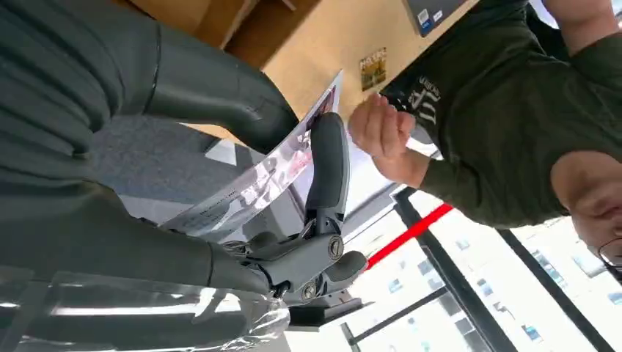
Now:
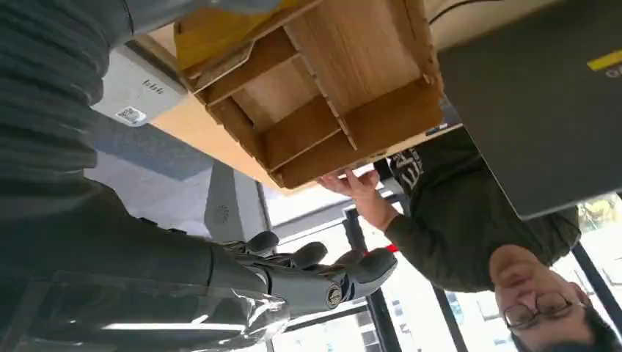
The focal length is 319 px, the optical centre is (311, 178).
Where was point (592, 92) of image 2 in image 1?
out of view
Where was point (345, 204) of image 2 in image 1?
[391, 189]
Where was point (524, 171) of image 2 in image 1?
out of view
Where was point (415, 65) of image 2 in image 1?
out of view
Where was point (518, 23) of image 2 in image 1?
out of view
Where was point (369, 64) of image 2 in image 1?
out of view
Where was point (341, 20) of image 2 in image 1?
out of view
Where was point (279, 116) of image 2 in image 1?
[204, 11]
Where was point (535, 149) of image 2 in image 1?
out of view
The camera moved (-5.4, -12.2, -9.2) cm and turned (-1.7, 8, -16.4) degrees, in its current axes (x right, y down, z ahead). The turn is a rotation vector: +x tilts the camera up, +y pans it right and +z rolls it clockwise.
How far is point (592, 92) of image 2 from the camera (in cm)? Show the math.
Same point in image 1: out of view, so can't triangulate
Depth ≈ 33.3 cm
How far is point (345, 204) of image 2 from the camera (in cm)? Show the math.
Same point in image 1: (391, 189)
Lens distortion: small
Corrected for the turn = (391, 189) rotated by (1.7, -8, 16.4) degrees = (341, 195)
Shift in y = 195 - 204 = -9 px, too small to triangulate
Depth ≈ 333.8 cm
